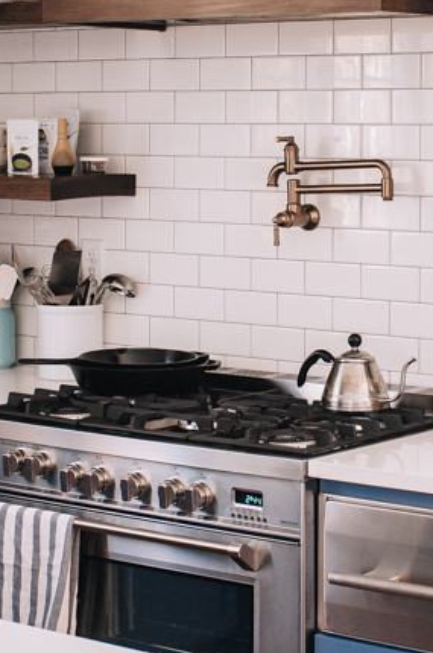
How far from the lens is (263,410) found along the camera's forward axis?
374cm

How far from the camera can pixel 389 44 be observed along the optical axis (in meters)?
3.85

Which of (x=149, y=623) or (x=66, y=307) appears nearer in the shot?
(x=149, y=623)

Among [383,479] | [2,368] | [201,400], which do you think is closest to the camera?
[383,479]

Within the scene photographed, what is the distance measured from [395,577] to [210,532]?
460mm

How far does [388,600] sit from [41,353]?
5.36ft

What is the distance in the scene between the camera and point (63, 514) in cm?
369

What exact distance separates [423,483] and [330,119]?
1203 mm

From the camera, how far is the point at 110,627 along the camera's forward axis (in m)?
3.69

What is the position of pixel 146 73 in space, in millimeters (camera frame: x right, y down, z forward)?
(-195, -704, 4356)

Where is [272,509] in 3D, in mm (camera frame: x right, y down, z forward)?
(119, 382, 3343)

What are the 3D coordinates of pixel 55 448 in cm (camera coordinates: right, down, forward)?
(-38, 28, 374)

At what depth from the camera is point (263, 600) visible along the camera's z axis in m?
3.37

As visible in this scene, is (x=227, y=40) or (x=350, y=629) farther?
(x=227, y=40)

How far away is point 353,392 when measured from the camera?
12.1 feet

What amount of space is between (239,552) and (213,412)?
424 millimetres

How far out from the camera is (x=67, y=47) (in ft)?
15.0

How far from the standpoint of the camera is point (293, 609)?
10.9 ft

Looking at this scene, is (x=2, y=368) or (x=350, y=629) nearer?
(x=350, y=629)

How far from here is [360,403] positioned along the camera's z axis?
3.67 metres

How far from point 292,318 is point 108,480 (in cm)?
75

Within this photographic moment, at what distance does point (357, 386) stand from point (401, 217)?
47cm

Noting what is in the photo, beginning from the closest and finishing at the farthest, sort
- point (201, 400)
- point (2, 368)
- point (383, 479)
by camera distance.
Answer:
point (383, 479) → point (201, 400) → point (2, 368)
